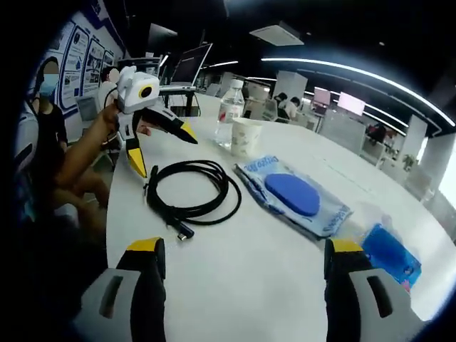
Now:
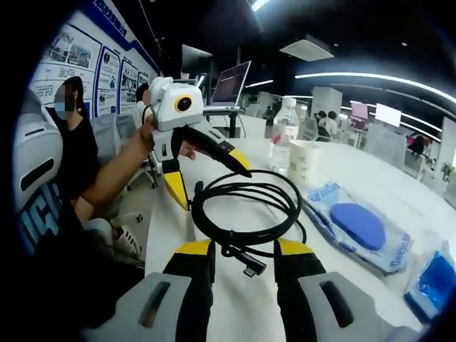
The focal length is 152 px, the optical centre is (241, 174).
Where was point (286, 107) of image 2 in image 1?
[233, 89]
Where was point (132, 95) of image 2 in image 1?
[96, 75]
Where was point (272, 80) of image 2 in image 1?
[237, 61]
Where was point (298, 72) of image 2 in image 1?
[265, 55]
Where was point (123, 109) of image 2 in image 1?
[86, 90]
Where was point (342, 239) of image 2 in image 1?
[273, 203]
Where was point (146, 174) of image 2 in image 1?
[106, 157]
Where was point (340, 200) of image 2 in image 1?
[276, 171]
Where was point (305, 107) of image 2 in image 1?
[267, 89]
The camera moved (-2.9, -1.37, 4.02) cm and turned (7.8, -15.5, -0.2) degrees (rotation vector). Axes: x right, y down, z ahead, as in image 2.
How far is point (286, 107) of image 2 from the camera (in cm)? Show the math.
In image 1: (233, 89)
Lens distortion: too large to triangulate
Depth by eye: about 31.0 cm
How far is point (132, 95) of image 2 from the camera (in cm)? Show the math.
In image 1: (96, 75)
Lens distortion: too large to triangulate
Depth by eye: about 237.8 cm
